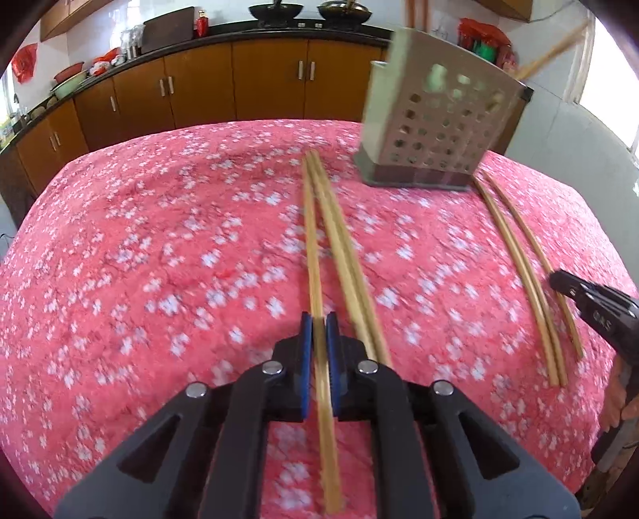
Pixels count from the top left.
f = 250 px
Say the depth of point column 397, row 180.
21.3 cm from the camera.
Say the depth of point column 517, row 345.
12.5 cm from the camera.
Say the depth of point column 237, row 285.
14.0 cm from the camera.
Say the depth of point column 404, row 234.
17.4 cm from the camera.
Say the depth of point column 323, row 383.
10.8 cm from the camera.
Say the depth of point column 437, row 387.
6.5 cm from the camera.
